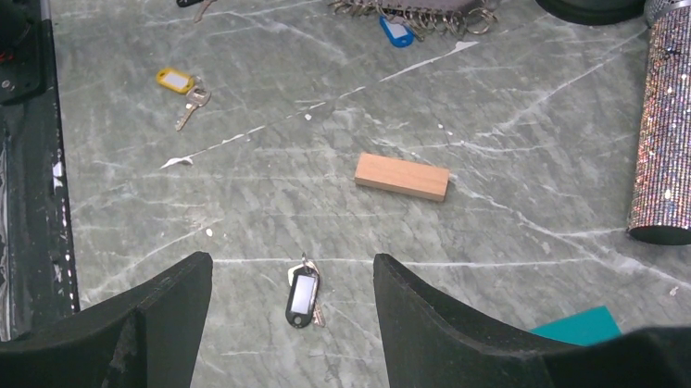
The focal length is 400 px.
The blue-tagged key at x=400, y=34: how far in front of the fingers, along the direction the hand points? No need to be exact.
31 centimeters.

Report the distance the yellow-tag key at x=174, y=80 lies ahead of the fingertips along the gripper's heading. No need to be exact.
30 centimeters.

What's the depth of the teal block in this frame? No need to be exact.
27 centimeters.

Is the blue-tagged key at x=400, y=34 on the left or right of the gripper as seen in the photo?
Right.

